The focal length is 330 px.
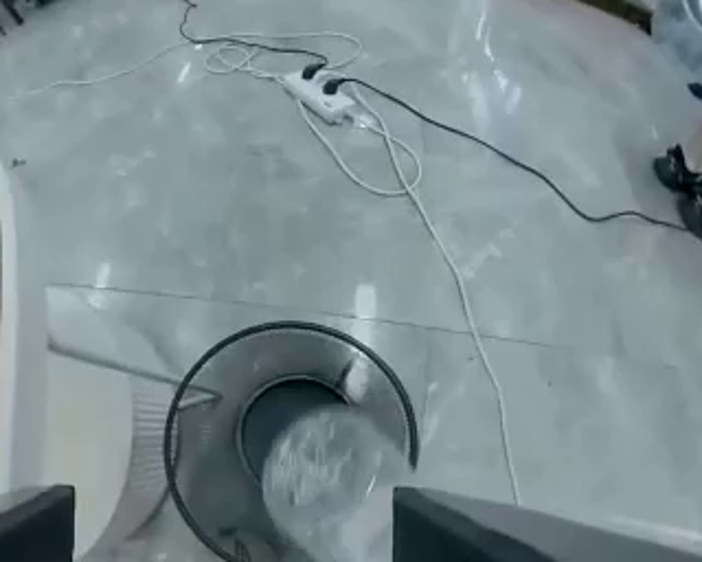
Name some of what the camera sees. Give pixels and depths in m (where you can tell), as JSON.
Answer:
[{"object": "bin", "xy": [200, 433], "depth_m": 0.479}, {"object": "trash", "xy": [319, 457]}]

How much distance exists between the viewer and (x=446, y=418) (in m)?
0.56

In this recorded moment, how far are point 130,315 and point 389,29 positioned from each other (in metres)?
1.14

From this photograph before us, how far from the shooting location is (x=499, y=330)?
62.8 cm

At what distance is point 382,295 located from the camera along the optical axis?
2.059 ft

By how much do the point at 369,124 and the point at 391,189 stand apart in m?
0.20

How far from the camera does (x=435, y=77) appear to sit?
892 mm

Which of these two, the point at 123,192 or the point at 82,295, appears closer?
the point at 82,295

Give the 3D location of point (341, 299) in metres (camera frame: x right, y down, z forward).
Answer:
(-0.017, 0.034, 0.616)

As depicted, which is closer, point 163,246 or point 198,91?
point 163,246

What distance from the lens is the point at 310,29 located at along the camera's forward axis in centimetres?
97.0

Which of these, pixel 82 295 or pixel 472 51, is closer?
pixel 82 295

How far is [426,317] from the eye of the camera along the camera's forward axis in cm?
62.1

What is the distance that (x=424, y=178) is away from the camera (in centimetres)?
74.1

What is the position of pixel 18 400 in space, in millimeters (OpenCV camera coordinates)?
(-152, 55, 95)

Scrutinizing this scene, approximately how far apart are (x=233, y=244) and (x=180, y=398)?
422mm

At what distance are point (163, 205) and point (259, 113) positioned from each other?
348mm

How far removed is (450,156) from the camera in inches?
30.49
